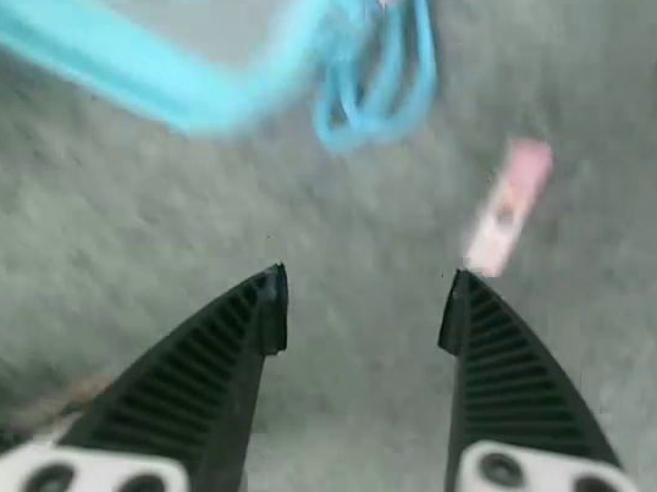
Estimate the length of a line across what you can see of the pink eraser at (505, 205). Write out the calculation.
Physical size ≈ 1.9 cm
Endpoints: (488, 198), (526, 214)
Size in pixels = sqrt((526 - 488)^2 + (214 - 198)^2) = 41 px
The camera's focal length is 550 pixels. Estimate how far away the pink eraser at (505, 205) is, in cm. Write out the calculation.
Depth = focal length * physical size / size in pixels = 550 * 1.9 / 41 = 25.5 cm
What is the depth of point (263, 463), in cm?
28.2
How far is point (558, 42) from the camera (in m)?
0.231
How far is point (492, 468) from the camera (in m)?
0.074
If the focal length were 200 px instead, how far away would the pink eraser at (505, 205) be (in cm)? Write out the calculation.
Depth = focal length * physical size / size in pixels = 200 * 1.9 / 41 = 9.3 cm
